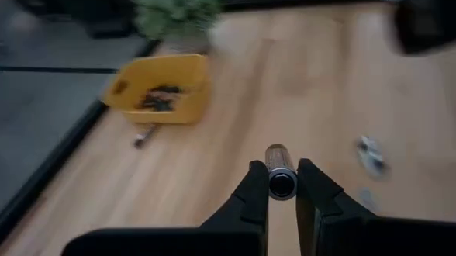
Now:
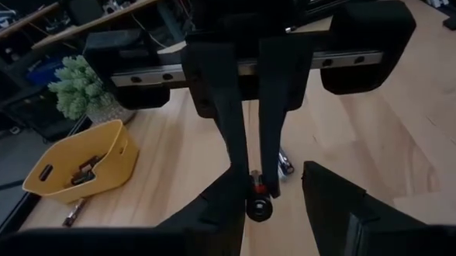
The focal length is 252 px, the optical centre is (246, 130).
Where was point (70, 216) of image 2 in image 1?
[142, 138]
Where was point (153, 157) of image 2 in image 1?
[226, 105]
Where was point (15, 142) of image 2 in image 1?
[63, 29]
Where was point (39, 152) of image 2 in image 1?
[84, 46]
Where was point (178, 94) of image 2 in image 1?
[258, 41]
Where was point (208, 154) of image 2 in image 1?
[286, 121]
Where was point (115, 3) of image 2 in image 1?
out of view
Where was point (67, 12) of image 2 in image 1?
out of view
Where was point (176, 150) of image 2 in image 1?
[251, 104]
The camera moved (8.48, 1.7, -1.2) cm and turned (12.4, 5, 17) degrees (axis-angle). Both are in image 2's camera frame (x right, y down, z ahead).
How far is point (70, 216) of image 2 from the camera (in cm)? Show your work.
Same point in image 1: (142, 138)
Lens distortion: small
Without the rotation = (142, 138) rotated by (-12.4, -5, -17) degrees = (126, 231)
Disparity in x = 126 - 70 = 56 px
Pixels from centre = 126 - 246 = -120 px
Depth = (focal length · move right - pixels from centre · move ahead) / disparity = (252 · 8.48 - (-120) · (-1.2)) / 56 = (2136.96 - 144) / 56 = 1992.96 / 56 = 35.6 cm
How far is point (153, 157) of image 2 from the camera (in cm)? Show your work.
Same point in image 1: (226, 105)
Lens distortion: small
Without the rotation = (226, 105) rotated by (-12.4, -5, -17) degrees = (205, 169)
Disparity in x = 205 - 153 = 52 px
Pixels from centre = 205 - 246 = -41 px
Depth = (focal length · move right - pixels from centre · move ahead) / disparity = (252 · 8.48 - (-41) · (-1.2)) / 52 = (2136.96 - 49.2) / 52 = 2087.76 / 52 = 40.1 cm
